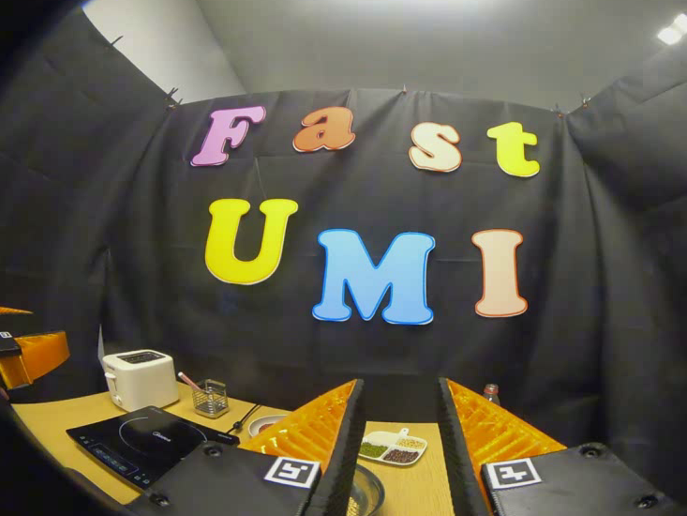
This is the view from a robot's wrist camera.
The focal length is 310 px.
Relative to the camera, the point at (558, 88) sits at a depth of 171.8 centimetres.
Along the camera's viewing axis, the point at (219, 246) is 100.2 centimetres out.
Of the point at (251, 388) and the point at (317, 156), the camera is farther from the point at (317, 156).
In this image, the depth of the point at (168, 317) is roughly 95.4 centimetres.
